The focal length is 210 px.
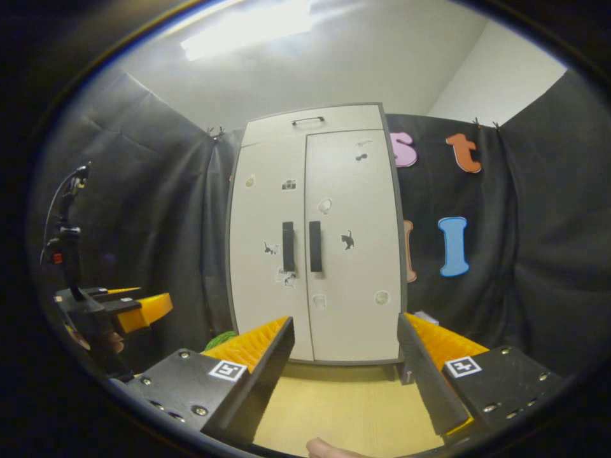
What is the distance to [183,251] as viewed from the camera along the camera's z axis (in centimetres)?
85.9

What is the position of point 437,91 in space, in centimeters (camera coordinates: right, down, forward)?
(128.5, -171.8, 134.3)

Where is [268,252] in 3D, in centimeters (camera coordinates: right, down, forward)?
(-10.5, 7.2, 56.0)

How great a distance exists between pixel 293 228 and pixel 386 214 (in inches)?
9.83

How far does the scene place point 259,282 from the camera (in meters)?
0.55

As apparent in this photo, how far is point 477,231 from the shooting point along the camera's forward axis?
2.340 ft

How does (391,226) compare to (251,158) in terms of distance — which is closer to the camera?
(391,226)

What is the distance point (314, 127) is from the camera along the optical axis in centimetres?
61.8

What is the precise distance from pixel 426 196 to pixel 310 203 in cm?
59.3

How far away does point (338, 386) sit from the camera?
0.45 metres

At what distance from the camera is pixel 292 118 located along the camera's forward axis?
2.122 ft

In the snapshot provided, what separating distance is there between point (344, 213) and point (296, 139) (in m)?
0.33

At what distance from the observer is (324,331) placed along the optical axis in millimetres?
487

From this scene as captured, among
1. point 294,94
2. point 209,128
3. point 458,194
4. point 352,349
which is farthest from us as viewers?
point 294,94

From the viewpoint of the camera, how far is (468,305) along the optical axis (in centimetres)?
68.3

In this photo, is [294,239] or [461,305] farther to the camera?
[461,305]

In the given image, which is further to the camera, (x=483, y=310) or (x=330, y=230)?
(x=483, y=310)

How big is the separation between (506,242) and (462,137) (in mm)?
694

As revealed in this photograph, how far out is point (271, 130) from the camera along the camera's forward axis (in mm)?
657

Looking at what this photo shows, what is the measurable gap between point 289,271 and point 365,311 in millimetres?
234

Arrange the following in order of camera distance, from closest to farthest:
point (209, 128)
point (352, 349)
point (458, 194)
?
point (352, 349) → point (458, 194) → point (209, 128)

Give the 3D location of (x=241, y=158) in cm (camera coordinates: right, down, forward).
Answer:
(-23.0, -27.1, 64.6)

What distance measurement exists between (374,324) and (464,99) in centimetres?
202.3
